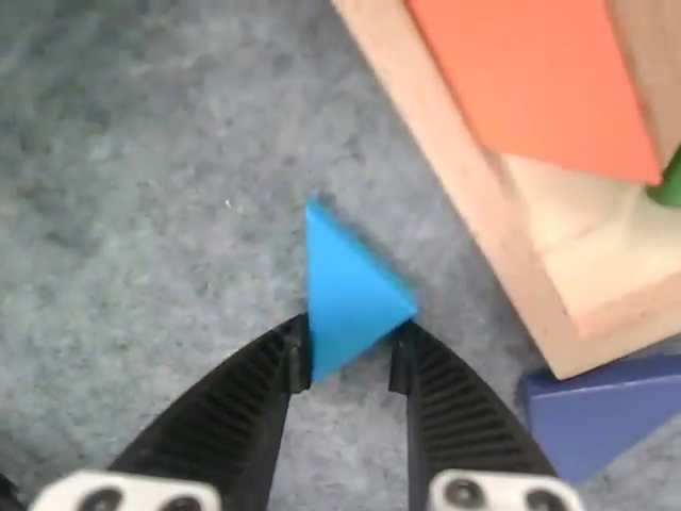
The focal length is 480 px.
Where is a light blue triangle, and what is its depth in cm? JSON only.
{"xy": [351, 293], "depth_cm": 10.5}
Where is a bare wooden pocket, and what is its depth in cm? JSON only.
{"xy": [596, 257], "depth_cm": 10.4}
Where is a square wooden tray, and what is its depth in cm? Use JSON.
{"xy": [492, 230], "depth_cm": 9.7}
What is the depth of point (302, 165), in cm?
10.1
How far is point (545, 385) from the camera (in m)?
0.122
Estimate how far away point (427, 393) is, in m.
0.097
